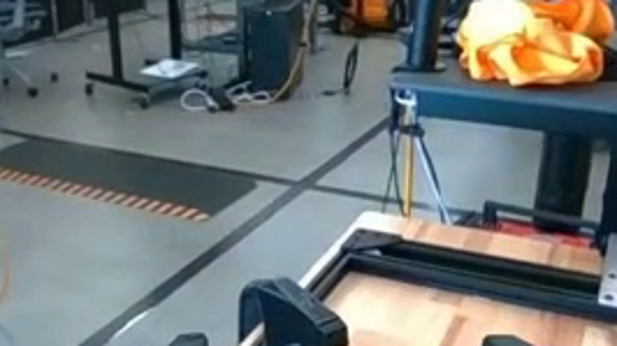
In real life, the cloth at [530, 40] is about 25 cm long.
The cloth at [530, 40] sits 112 cm from the camera.
